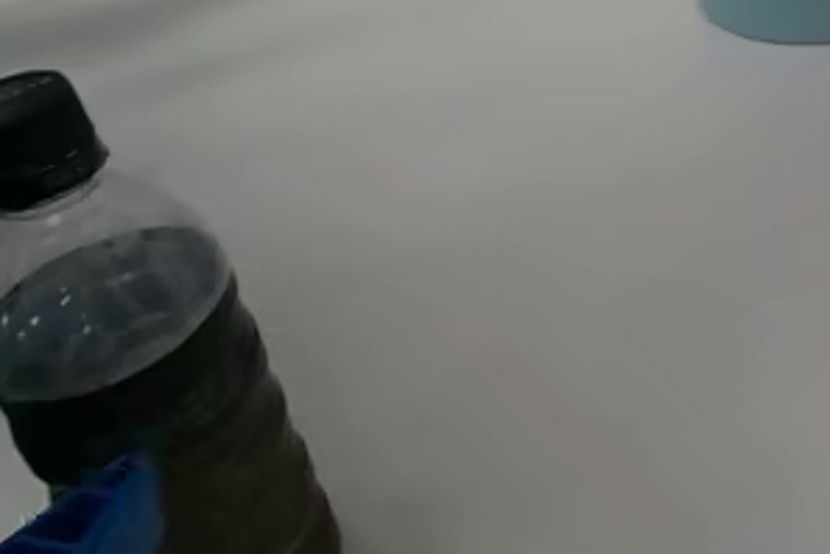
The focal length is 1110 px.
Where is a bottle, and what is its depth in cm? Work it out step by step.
Location: (90, 314)
Endpoints: (15, 438), (239, 301)
Size in pixels = sqrt((239 - 15)^2 + (438 - 301)^2) = 263 px
Actual size: about 6.3 cm
Depth = focal length * actual size / size in pixels = 1110 * 6.3 / 263 = 26.6 cm
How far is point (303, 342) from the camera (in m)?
0.451
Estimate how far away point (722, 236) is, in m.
0.469
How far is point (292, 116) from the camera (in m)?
0.619
